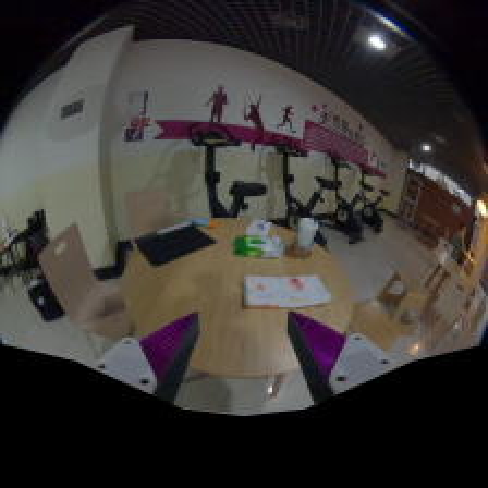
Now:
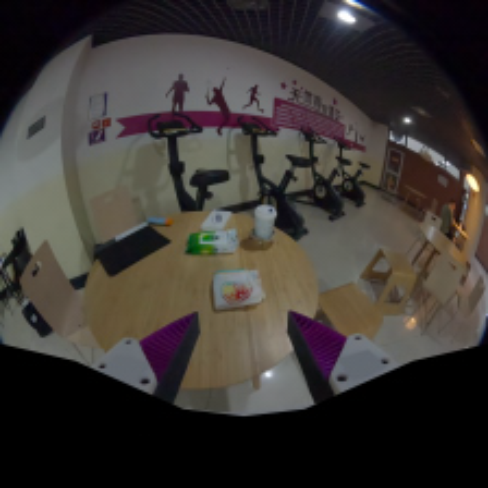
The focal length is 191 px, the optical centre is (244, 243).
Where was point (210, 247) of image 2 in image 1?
[257, 250]
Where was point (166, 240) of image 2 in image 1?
[212, 240]
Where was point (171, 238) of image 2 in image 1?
[216, 239]
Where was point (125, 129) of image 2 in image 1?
[163, 132]
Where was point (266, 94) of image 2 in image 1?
[298, 115]
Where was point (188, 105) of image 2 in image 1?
[225, 118]
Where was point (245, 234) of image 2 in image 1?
[288, 242]
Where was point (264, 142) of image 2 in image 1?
[294, 162]
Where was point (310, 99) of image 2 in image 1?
[338, 123]
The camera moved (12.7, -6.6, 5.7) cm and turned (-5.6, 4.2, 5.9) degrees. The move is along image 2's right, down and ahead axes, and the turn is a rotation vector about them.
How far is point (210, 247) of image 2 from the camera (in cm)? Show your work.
Same point in image 1: (257, 250)
Lens distortion: small
Corrected for the turn = (257, 250) rotated by (5.6, -4.2, -5.9) degrees = (243, 231)
Shift in x = 243 − 210 = 33 px
Pixels from centre = 243 − 244 = -1 px
Depth = (focal length × move right − pixels from centre × move ahead) ÷ shift = (191 × 12.7 − (-1) × 5.7) ÷ 33 = (2425.7 − (-5.7)) ÷ 33 = 2431.4 ÷ 33 = 73.7 cm
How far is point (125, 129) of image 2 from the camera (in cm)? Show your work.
Same point in image 1: (163, 132)
Lens distortion: too large to triangulate
Depth ≈ 142.3 cm
